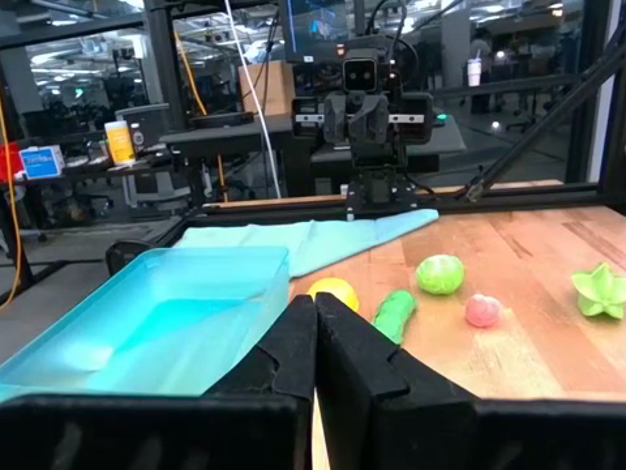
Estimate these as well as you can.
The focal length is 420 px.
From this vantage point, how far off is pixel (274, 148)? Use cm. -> 108.4 cm
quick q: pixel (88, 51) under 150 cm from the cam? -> nope
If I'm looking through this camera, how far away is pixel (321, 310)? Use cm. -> 9.3 cm
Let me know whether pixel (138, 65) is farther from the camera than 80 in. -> yep
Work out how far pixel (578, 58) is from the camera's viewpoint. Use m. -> 3.307 m
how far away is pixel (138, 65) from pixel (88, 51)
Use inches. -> 17.4 in
